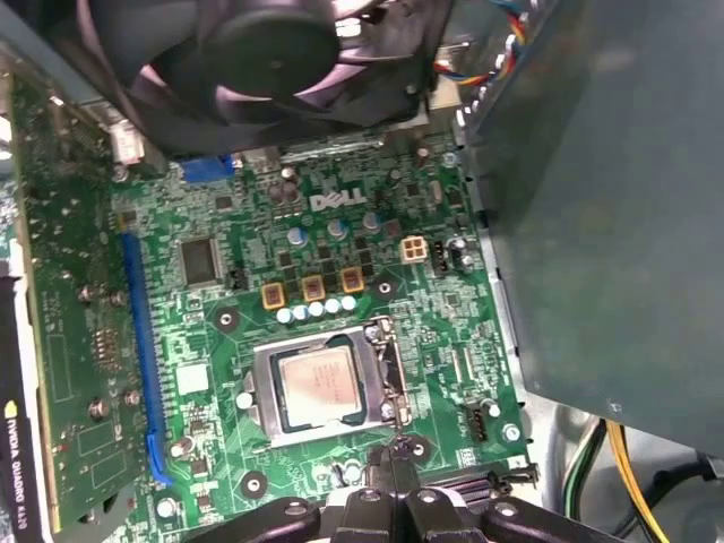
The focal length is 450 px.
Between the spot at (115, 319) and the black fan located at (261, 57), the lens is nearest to the black fan located at (261, 57).
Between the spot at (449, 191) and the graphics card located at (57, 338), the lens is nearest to the graphics card located at (57, 338).
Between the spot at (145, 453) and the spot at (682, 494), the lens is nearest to the spot at (145, 453).
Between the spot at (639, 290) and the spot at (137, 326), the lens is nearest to the spot at (639, 290).
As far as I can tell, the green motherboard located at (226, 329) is 20.7 centimeters from the camera.
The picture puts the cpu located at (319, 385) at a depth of 19.9 centimeters.
